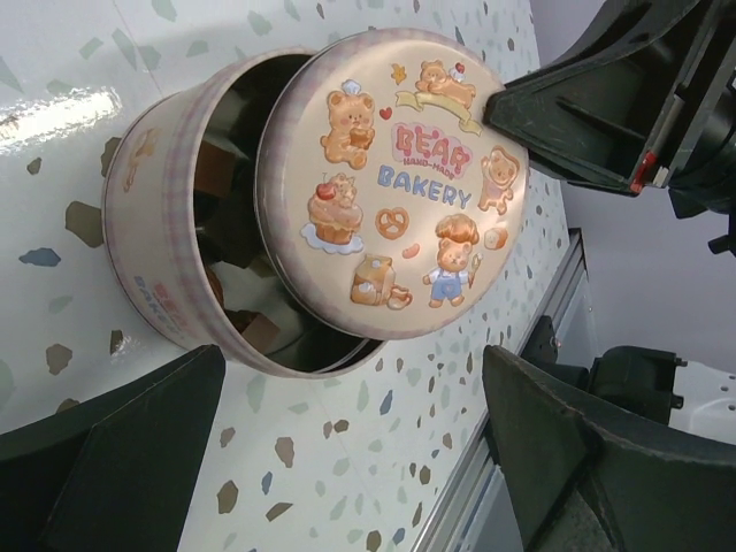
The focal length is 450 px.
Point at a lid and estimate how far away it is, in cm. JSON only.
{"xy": [389, 198], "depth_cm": 18.5}
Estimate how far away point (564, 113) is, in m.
0.208
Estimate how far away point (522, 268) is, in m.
0.529
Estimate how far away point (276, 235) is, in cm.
17.2
